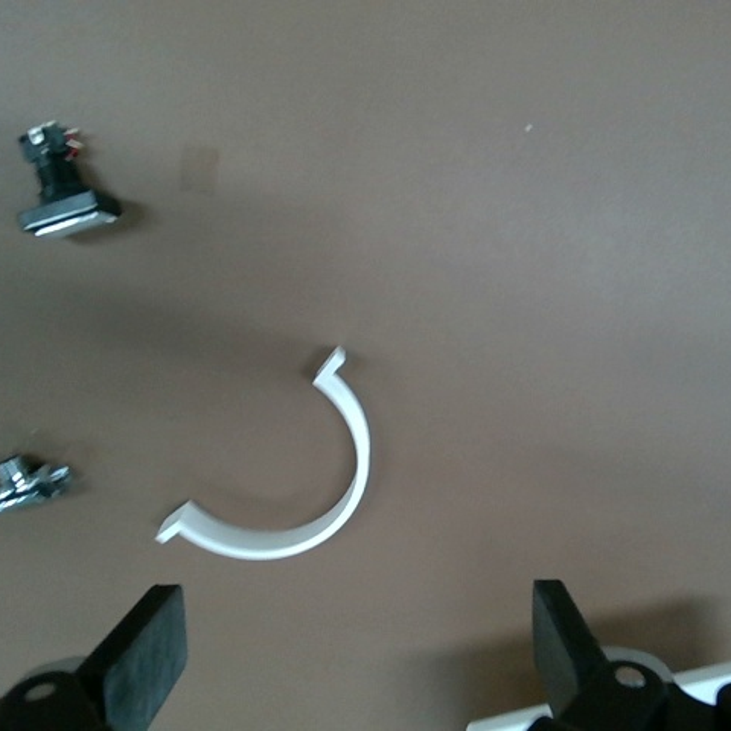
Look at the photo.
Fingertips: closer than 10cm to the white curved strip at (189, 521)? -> No.
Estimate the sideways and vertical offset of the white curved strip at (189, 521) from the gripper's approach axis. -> 14.5cm to the left and 7.2cm down.
